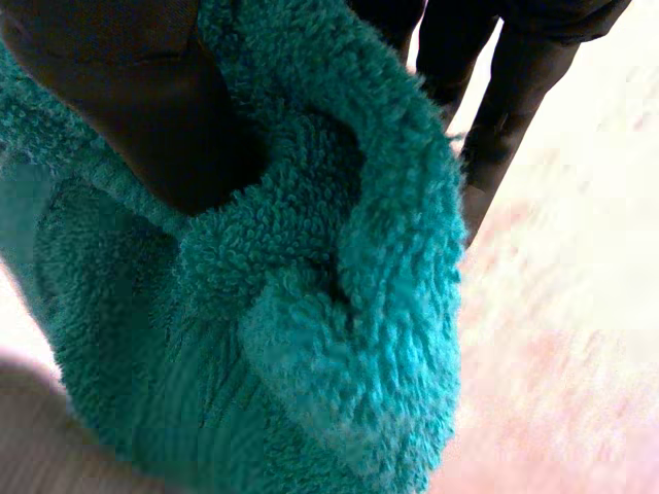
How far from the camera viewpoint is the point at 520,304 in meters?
0.584

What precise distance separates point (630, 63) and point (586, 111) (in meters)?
0.110

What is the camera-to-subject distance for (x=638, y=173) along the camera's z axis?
614 millimetres

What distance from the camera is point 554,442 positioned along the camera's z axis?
23.12 inches

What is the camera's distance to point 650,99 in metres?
0.618

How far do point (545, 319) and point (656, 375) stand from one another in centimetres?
21.0

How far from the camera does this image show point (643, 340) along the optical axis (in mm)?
613

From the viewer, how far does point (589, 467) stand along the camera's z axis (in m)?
0.600

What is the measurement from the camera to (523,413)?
22.86 inches

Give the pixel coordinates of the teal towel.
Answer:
(310, 310)

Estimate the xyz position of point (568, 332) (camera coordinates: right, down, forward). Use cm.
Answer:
(35.8, 13.2, 59.3)

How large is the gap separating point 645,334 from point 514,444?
0.872 ft

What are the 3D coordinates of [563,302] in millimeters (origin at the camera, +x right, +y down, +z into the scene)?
(350, 86, 592)

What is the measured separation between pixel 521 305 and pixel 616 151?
10.95 inches

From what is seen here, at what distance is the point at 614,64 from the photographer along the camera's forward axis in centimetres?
61.0
